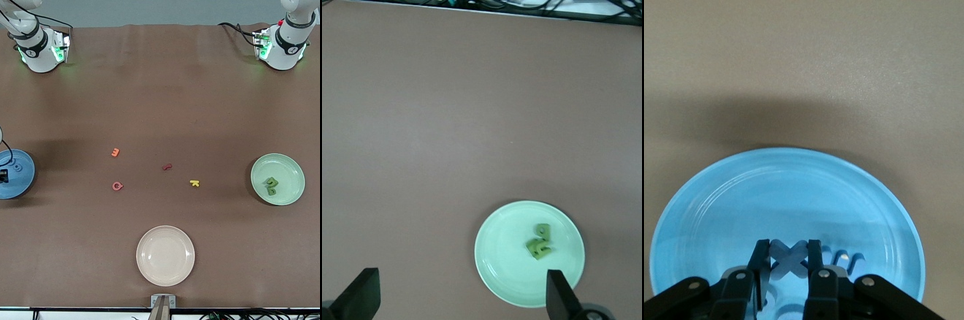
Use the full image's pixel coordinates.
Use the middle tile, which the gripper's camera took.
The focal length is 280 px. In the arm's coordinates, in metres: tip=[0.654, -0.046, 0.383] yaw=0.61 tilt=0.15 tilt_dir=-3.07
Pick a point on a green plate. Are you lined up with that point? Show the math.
Green plate: at (500, 249)
Going straight down, the gripper lands at: (501, 209)
Offset right in the picture ≈ -0.005 m
Offset up in the picture ≈ -0.081 m
Picture right, in the arm's axes = (cos(yaw), sin(yaw)) = (cos(0.61), sin(0.61)) = (0.820, 0.573)
Picture up, in the arm's axes = (-sin(yaw), cos(yaw)) = (-0.573, 0.820)
Move = offset right × picture right + offset up × picture up = -0.005 × (0.820, 0.573) + (-0.081) × (-0.573, 0.820) = (0.042, -0.069) m
Goal = tip + move = (0.654, -0.046) + (0.042, -0.069) = (0.696, -0.115) m
Length of the move = √(0.042² + (-0.069)²) = 0.081 m
Lined up (within 0.02 m)? 0.081 ≥ 0.02, so no
